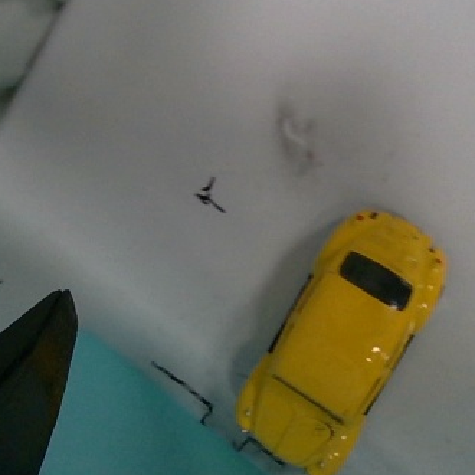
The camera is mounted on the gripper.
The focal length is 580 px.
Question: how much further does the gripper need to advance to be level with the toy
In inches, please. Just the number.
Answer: 2.3

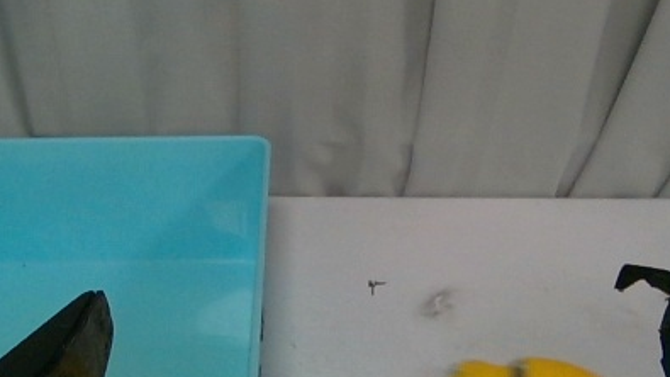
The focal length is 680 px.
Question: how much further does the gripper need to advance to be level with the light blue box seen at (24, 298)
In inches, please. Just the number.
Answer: 10.9

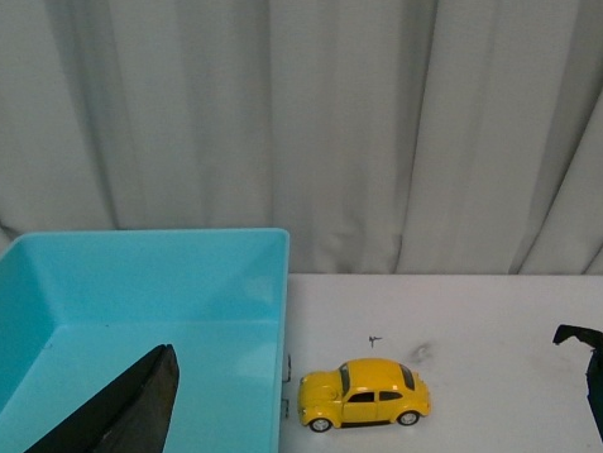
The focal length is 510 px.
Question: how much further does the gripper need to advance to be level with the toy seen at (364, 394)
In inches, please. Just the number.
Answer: 7.8

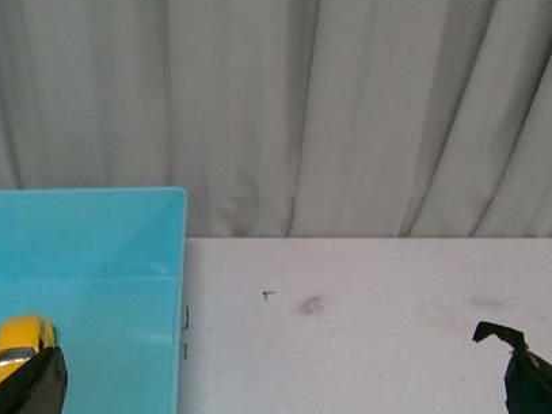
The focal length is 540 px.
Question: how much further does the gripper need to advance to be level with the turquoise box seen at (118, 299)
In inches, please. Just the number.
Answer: 13.5

